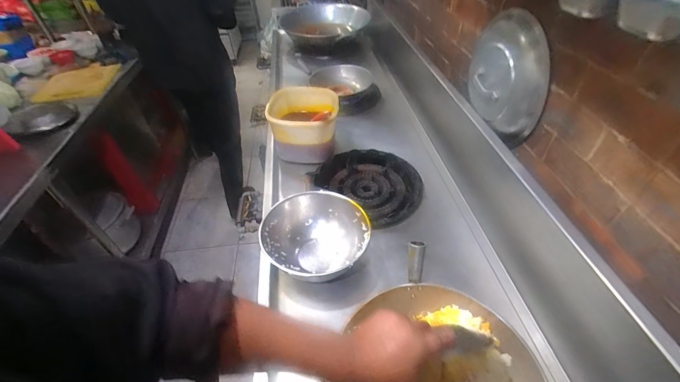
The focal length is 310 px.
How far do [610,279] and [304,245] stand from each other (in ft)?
2.150

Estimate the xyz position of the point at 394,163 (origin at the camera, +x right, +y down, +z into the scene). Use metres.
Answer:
(0.183, -0.091, 1.063)

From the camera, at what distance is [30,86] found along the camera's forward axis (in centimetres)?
131.0

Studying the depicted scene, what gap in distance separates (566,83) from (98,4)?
1.828 m

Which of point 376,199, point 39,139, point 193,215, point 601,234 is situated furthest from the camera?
point 193,215

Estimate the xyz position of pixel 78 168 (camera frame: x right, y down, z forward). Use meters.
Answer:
(-1.026, -0.089, 1.238)

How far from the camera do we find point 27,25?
1521 mm

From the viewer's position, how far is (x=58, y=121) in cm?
103.9

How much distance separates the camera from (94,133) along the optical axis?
1.159 meters

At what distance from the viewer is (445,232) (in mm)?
814

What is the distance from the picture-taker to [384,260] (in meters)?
0.809

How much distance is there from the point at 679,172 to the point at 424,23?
1.027 m

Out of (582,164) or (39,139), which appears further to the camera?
(39,139)

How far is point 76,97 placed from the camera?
122.4cm

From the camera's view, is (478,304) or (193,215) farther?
(193,215)

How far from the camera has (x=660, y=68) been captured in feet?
1.522

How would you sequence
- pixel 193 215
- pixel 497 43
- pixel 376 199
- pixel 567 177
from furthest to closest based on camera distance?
pixel 193 215
pixel 376 199
pixel 497 43
pixel 567 177

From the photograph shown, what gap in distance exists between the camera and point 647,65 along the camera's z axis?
481mm

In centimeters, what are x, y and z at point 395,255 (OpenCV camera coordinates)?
(14.3, 16.5, 80.9)

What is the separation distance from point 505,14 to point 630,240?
57.5 cm

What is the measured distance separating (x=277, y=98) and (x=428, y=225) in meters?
0.660

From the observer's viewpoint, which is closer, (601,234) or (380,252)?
(601,234)

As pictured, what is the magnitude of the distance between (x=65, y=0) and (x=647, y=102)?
2218 millimetres
